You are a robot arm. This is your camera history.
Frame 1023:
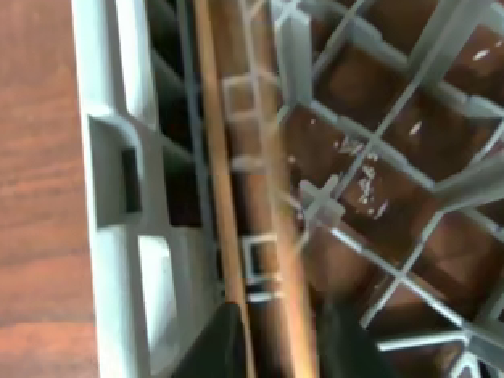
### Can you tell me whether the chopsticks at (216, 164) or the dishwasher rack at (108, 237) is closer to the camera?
dishwasher rack

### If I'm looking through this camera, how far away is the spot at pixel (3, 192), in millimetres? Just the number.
243

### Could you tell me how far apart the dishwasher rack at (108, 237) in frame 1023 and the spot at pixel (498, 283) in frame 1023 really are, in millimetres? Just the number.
157

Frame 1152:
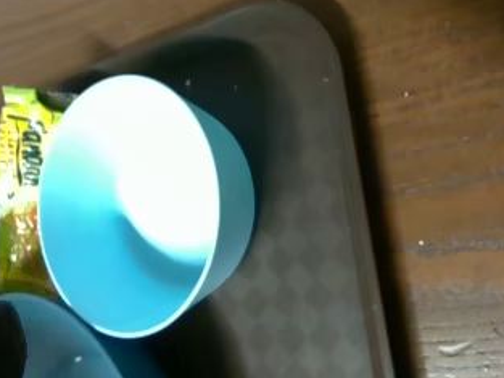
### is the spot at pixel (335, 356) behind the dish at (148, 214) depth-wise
nope

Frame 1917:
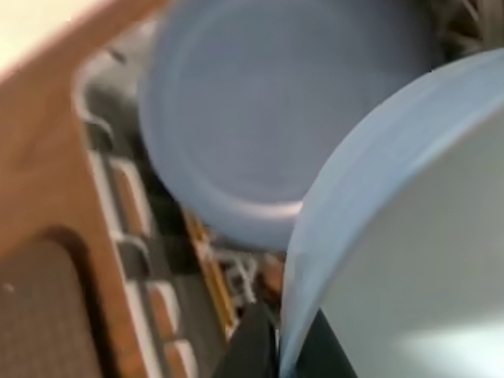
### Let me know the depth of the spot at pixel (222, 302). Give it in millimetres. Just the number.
389

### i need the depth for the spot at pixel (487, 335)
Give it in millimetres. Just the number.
140

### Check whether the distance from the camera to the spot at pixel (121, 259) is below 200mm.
nope

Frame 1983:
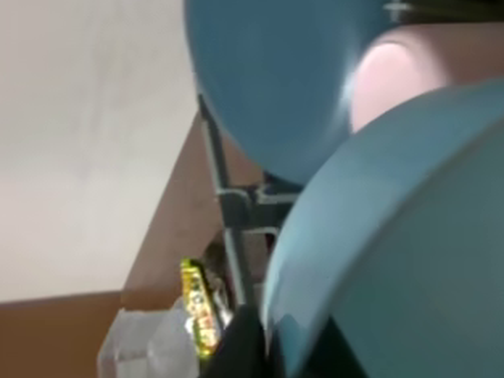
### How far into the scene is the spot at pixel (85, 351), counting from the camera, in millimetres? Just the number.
1334

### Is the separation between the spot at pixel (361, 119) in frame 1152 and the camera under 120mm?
nope

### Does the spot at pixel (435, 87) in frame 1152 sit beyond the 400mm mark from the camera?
nope

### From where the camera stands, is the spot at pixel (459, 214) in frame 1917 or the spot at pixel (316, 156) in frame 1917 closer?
spot at pixel (459, 214) in frame 1917

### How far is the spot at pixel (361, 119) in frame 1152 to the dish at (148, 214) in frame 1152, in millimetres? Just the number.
131

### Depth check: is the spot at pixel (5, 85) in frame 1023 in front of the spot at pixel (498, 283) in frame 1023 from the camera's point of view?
nope

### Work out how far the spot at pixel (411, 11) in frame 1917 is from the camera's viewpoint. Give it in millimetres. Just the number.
281

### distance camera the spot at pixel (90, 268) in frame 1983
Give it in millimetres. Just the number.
1239

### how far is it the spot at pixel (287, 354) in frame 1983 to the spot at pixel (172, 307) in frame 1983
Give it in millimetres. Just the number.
804

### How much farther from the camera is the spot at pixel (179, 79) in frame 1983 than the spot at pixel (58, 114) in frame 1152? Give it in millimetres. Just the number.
417

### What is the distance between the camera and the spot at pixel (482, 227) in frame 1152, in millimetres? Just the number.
202

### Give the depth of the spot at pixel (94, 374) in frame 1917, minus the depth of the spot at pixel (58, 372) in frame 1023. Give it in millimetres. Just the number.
229

